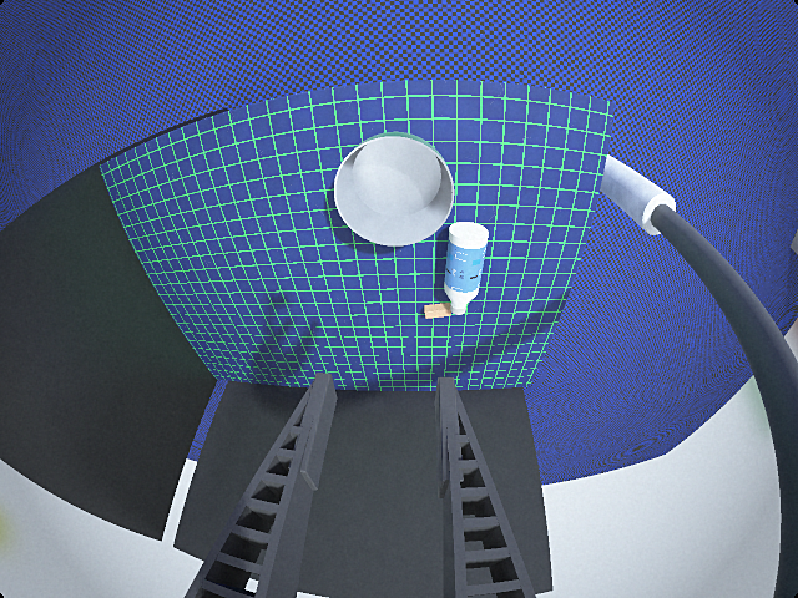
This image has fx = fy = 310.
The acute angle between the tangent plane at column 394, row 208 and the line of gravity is 90 deg.
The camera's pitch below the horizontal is 49 deg.
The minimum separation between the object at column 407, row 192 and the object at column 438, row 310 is 19.1 cm.
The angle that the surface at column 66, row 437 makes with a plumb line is 0 deg.
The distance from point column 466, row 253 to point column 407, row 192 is 13.2 cm.
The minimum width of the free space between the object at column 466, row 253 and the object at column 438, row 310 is 1.0 cm.
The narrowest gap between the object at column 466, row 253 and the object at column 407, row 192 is 3.5 cm.
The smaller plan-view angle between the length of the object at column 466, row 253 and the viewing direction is 4 deg.
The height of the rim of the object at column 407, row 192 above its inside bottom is 7.5 cm.
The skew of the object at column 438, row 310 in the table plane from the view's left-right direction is 11 deg.
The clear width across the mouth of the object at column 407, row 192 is 15.3 cm.
